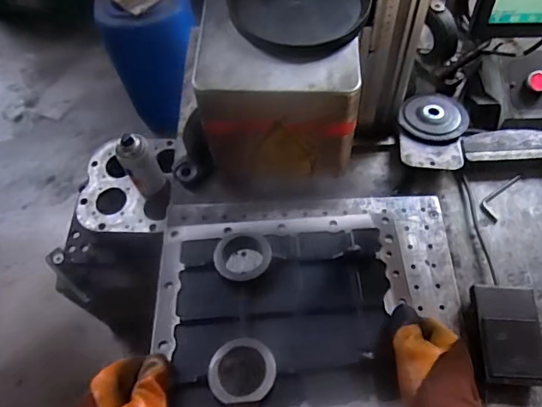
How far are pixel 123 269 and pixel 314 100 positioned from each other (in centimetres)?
92.9

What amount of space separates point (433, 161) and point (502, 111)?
0.14 m

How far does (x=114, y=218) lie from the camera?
986mm

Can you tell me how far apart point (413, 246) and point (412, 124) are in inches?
6.68

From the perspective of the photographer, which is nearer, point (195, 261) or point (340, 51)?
point (340, 51)

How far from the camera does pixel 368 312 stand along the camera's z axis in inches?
17.98

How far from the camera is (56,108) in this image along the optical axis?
1.72m

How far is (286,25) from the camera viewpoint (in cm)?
29.5

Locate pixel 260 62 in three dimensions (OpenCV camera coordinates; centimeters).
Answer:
(-0.6, -8.4, 28.3)

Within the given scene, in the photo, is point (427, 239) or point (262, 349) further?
point (427, 239)

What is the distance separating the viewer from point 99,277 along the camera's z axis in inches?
43.92

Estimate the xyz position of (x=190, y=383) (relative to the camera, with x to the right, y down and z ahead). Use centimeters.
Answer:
(-6.8, 15.6, 43.3)

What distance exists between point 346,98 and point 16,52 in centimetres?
191.8

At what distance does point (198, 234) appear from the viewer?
1.729 feet

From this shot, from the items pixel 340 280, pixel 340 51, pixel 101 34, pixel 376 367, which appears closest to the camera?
pixel 340 51

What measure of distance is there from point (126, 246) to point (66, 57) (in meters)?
1.03

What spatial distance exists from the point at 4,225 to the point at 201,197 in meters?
1.15

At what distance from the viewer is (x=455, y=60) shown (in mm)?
667

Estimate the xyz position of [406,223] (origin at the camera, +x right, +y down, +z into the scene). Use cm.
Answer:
(16.8, 2.5, 58.1)

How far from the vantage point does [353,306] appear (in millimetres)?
463

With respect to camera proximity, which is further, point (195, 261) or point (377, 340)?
point (195, 261)

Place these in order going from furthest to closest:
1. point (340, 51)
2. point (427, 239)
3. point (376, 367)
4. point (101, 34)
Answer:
point (101, 34), point (427, 239), point (376, 367), point (340, 51)

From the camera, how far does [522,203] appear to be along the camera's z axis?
1.947 ft
